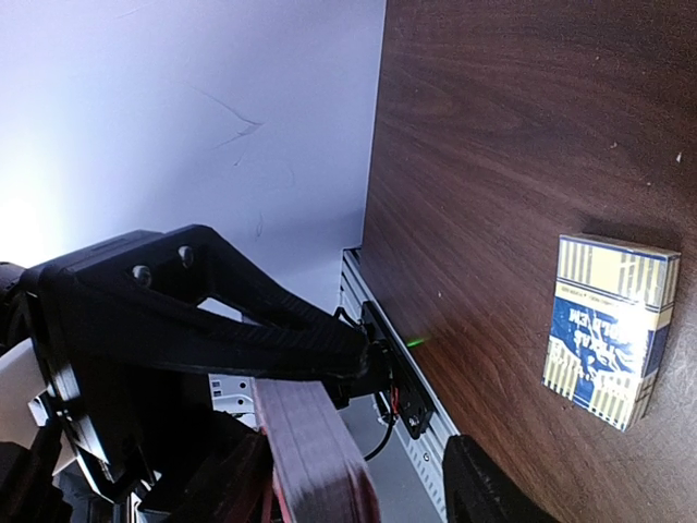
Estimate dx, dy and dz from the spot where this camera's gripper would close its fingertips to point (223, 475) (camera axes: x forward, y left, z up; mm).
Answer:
(-22, 31, 5)

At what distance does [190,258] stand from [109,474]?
94 millimetres

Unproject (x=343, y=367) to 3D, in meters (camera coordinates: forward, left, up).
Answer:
(0.088, 0.003, -0.027)

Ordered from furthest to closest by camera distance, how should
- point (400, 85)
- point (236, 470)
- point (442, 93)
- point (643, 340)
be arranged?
point (400, 85) > point (442, 93) > point (643, 340) > point (236, 470)

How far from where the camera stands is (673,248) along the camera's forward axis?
0.128m

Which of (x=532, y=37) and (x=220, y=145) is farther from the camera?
(x=220, y=145)

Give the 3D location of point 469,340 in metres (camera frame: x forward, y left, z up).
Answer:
(0.301, -0.099, -0.070)

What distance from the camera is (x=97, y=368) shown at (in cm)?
8.7

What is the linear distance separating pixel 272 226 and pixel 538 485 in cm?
47.7

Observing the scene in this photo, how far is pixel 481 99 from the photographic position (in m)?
0.251

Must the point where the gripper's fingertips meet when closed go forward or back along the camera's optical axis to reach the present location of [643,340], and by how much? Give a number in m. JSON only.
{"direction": "forward", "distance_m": 0.038}

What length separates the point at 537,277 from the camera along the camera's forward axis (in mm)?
221

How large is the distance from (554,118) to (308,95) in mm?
350

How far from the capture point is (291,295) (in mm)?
111

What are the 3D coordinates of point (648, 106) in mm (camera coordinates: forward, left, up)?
(128, -142, 74)

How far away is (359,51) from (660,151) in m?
0.406

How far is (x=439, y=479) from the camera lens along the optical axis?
1.156 feet

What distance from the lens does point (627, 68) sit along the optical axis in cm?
13.4

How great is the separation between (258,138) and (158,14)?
0.221m

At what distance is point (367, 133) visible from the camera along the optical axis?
1.656 ft

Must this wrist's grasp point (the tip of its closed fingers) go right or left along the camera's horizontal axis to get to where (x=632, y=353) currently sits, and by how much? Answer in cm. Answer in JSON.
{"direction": "right", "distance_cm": 12.9}

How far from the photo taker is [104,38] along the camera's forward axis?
33.3cm

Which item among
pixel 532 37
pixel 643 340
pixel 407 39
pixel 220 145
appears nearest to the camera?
pixel 643 340

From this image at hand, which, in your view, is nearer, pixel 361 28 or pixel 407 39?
pixel 407 39

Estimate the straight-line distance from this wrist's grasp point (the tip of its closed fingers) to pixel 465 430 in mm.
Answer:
264

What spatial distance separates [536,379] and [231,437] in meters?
0.198

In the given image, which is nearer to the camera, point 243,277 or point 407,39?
point 243,277
